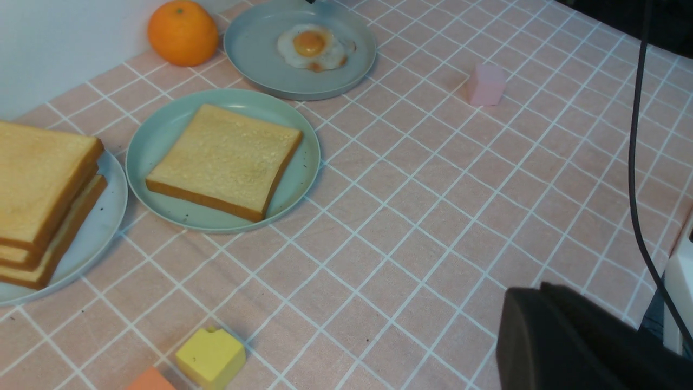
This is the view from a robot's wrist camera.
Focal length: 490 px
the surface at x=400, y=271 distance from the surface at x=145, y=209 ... 0.249 meters.
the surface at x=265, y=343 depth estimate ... 0.403 meters.
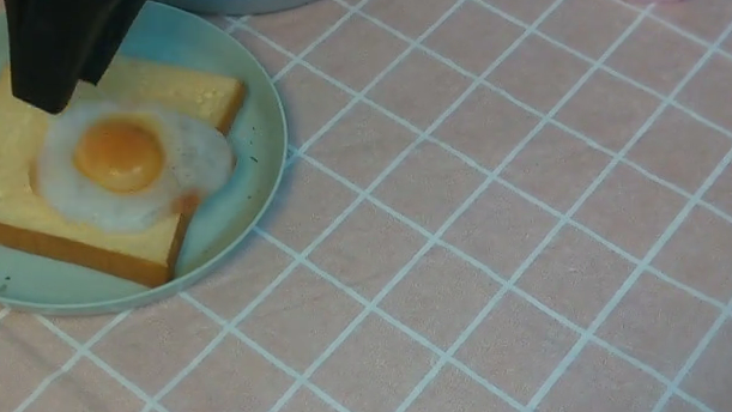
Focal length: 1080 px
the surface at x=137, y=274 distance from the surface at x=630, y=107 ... 0.260 meters.
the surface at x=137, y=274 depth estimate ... 0.460 meters.
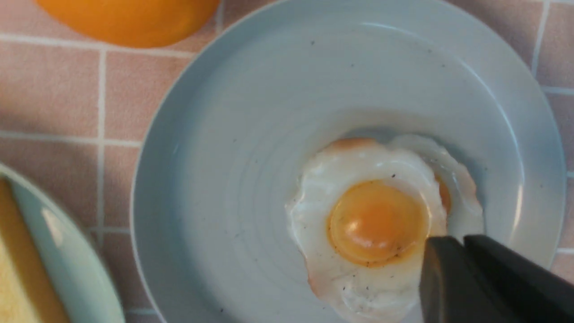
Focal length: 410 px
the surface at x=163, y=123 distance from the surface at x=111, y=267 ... 0.077 meters.
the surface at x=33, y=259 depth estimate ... 0.181 meters.
